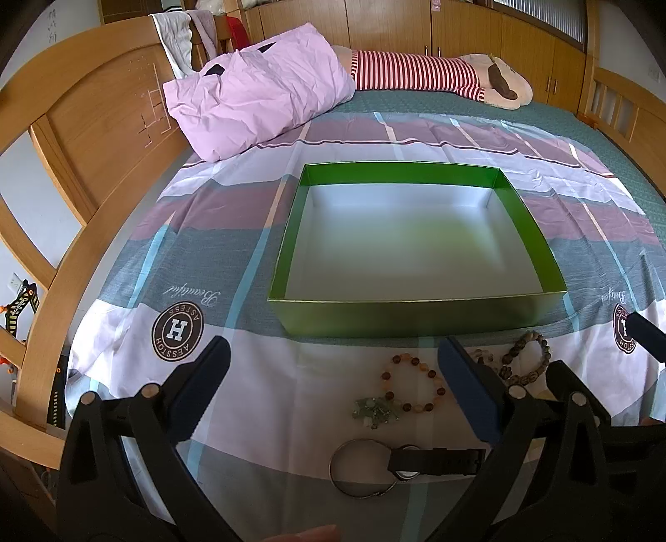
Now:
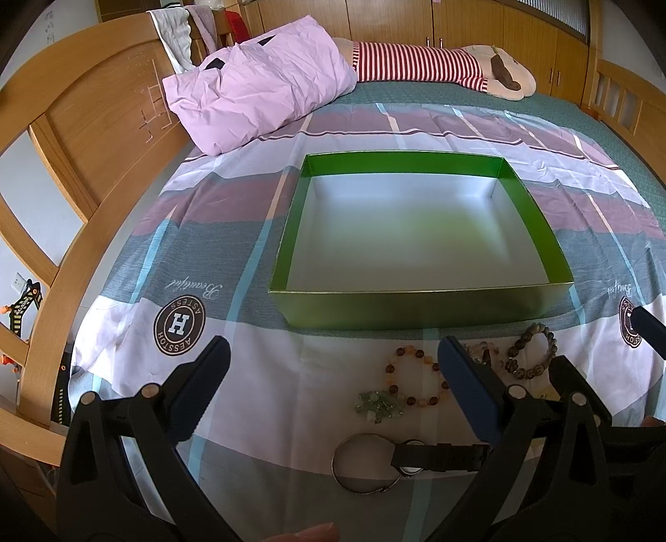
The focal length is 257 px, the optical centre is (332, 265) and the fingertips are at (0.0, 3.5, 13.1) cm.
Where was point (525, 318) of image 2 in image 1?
[519, 325]
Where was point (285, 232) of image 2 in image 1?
[284, 240]
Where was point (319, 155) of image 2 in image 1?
[317, 164]
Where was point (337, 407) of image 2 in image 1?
[334, 413]
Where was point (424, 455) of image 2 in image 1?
[420, 460]
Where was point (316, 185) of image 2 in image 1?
[313, 193]
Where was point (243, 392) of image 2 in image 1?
[241, 397]
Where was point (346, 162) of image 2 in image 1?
[344, 172]
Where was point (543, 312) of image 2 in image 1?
[537, 320]
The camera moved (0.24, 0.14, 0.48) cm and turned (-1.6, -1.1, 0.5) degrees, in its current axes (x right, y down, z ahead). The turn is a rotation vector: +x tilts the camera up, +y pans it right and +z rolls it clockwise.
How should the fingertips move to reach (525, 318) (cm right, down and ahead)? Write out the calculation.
Match in image 1: (519, 325)
Lens distortion: too large to triangulate
Estimated depth ~ 21.1 cm
Right of the camera ~ 20.4 cm
Down from the camera ~ 5.6 cm
From the fingertips = (right, down, depth) - fingertips = (20.4, 5.6, 21.1) - (0.0, 3.5, 13.1) = (20.4, 2.1, 8.0) cm
Between the fingers? no
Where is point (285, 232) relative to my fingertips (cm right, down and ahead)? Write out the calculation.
Match in image 1: (284, 240)
Lens distortion: small
Corrected for the turn = (284, 240) rotated by (1.6, 1.1, -0.5) degrees = (289, 233)
Disparity in x = 289 - 285 = 4 px, too small to triangulate
Estimated depth ~ 23.9 cm
Right of the camera = (x - centre x) * depth / focal length = (285 - 332) * 23.9 / 257 = -4.4 cm
Down from the camera = (y - centre y) * depth / focal length = (232 - 265) * 23.9 / 257 = -3.1 cm
From the fingertips = (right, down, depth) - fingertips = (-4.4, -3.1, 23.9) - (0.0, 3.5, 13.1) = (-4.4, -6.6, 10.8) cm
Between the fingers? no
